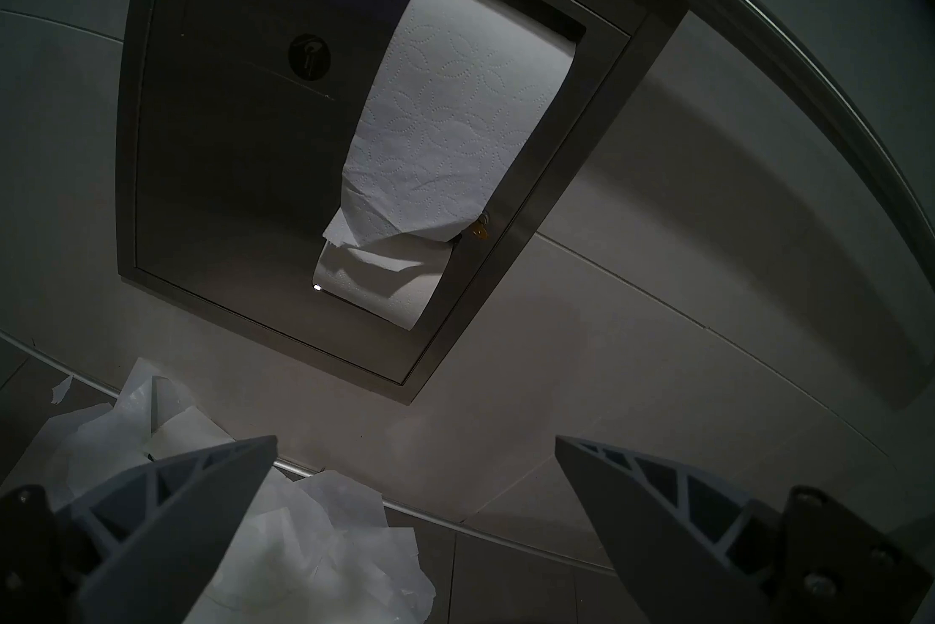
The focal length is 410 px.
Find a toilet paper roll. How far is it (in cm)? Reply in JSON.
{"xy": [468, 80], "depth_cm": 27.5}
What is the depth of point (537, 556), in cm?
83.5
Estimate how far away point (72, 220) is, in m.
0.47
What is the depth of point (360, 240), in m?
0.36
